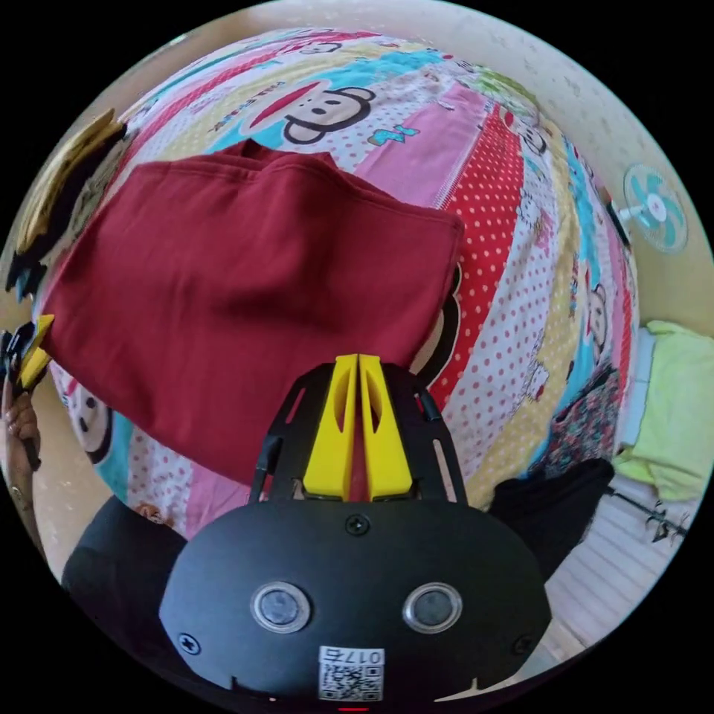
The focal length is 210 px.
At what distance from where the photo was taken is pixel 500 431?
0.175m

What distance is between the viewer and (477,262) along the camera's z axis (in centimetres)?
15.6

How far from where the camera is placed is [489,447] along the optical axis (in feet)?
0.577

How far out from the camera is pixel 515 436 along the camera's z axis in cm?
17.7

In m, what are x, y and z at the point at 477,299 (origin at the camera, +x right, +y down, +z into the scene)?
(0.104, -0.058, 0.159)

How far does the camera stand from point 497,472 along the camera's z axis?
182mm

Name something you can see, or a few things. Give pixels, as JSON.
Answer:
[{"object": "cartoon-print bedspread", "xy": [513, 245]}]

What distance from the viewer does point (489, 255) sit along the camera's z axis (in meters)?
0.156

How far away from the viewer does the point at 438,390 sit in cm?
16.4

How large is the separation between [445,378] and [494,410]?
65 millimetres

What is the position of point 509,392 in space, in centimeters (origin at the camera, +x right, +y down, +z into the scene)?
(14.8, 2.5, 17.2)

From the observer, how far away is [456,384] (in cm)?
16.8
